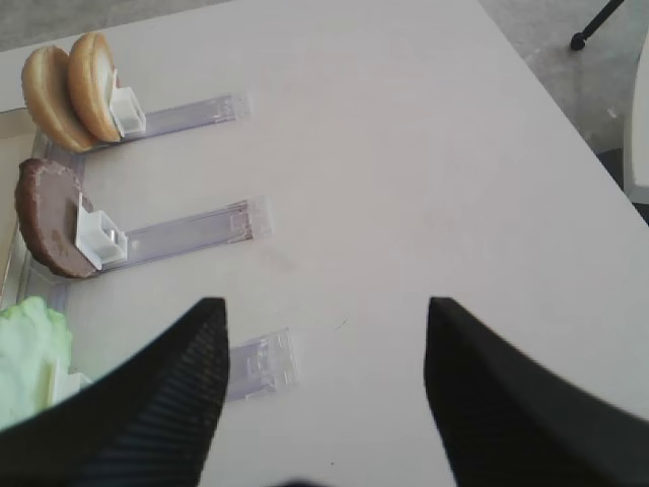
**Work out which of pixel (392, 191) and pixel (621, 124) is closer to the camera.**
pixel (392, 191)

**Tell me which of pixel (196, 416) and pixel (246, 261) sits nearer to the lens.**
pixel (196, 416)

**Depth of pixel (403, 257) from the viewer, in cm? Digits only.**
37.3

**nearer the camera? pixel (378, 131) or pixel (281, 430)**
pixel (281, 430)

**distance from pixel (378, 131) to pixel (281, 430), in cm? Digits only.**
27.1

